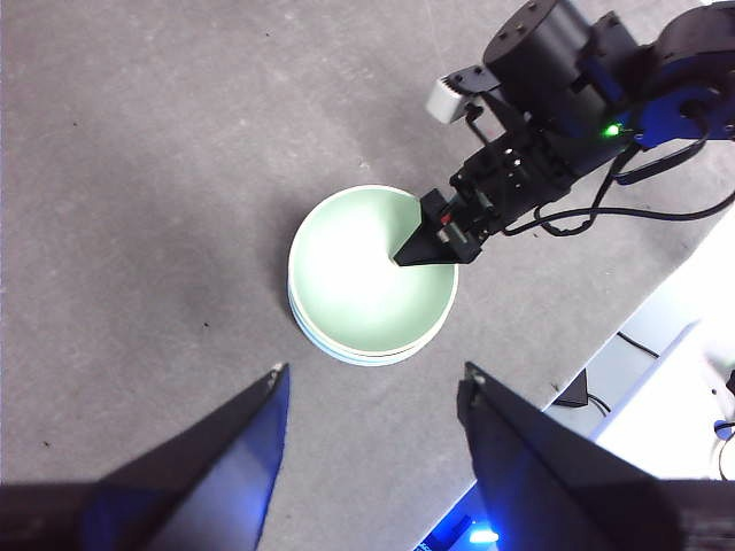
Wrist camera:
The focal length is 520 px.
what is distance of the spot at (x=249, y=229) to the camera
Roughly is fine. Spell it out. Fifty-one centimetres
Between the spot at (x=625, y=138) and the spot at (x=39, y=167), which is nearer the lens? The spot at (x=625, y=138)
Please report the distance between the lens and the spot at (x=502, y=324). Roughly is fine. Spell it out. Fifty-two centimetres
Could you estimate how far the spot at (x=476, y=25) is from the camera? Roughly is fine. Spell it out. Sixty-eight centimetres
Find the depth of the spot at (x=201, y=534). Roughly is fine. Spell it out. Eight centimetres
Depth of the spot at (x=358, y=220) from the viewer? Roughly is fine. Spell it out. Forty-four centimetres
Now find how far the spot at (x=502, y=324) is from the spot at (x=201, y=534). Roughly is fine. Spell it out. Forty-seven centimetres
